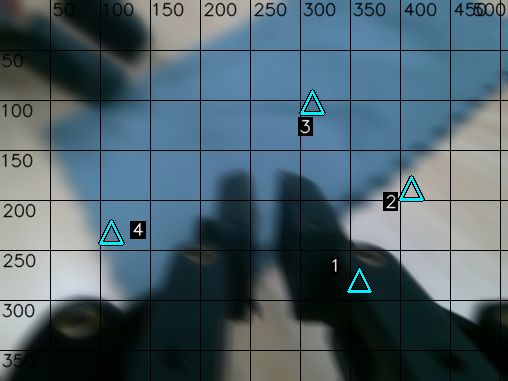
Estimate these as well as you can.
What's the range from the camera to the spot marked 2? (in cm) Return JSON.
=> {"estimate_cm": 14.5}
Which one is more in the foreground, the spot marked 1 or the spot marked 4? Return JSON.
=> {"estimate": "spot marked 1"}
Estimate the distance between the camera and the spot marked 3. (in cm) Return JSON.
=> {"estimate_cm": 17.1}
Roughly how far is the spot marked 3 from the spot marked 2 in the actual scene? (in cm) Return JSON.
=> {"estimate_cm": 6.1}
